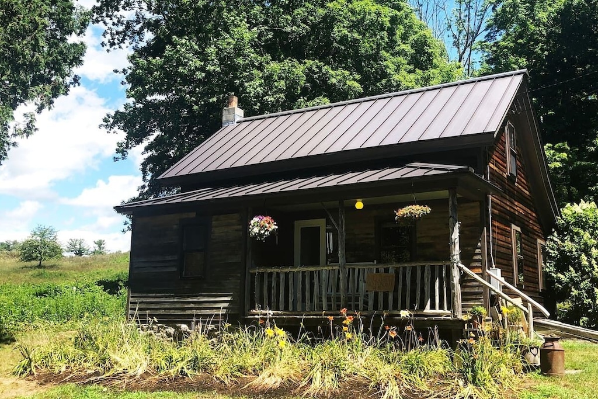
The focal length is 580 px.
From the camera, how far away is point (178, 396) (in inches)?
344

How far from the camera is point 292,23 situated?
26969mm

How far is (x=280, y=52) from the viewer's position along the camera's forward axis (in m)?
27.1

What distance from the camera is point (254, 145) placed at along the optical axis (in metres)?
17.0

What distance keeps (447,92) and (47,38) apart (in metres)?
21.4

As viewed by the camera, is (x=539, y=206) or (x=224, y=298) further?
(x=539, y=206)

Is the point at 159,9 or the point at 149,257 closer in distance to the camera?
the point at 149,257

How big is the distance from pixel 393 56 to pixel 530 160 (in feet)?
46.5

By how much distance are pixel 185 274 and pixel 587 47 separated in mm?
22345

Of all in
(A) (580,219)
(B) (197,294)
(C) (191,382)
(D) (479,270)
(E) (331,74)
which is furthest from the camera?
(E) (331,74)

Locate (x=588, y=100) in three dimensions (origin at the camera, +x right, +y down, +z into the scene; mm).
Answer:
(13713, -4705, 27422)

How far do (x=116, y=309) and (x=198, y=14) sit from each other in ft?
46.1

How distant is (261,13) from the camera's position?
2739cm

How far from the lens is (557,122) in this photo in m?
27.2

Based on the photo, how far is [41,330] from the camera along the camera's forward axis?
12.1m

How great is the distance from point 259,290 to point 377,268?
2.87m

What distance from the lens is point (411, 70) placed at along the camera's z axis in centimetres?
3238

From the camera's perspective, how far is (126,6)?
2975 cm

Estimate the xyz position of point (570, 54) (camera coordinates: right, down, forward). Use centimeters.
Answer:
(1285, -684, 2734)

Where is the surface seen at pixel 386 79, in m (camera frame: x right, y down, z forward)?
(4.18, -5.76, 27.72)

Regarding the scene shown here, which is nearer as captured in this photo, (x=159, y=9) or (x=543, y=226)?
(x=543, y=226)

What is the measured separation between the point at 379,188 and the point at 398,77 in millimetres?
17253

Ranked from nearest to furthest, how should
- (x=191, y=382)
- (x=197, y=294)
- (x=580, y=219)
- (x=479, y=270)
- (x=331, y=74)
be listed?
(x=191, y=382)
(x=479, y=270)
(x=197, y=294)
(x=580, y=219)
(x=331, y=74)
